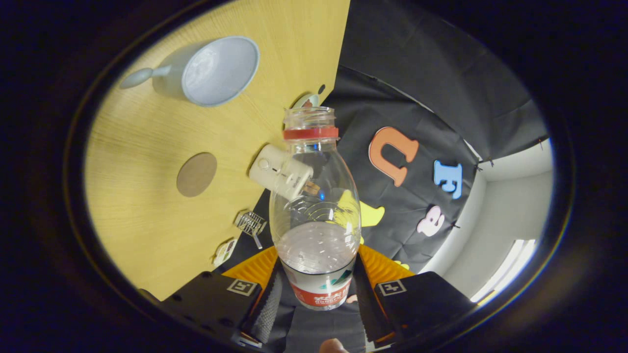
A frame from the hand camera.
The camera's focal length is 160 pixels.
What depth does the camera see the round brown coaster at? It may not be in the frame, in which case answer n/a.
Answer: 11.3 inches
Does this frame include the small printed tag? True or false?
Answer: true
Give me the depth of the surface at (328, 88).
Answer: 27.5 inches
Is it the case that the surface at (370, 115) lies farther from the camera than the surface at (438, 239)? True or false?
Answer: false
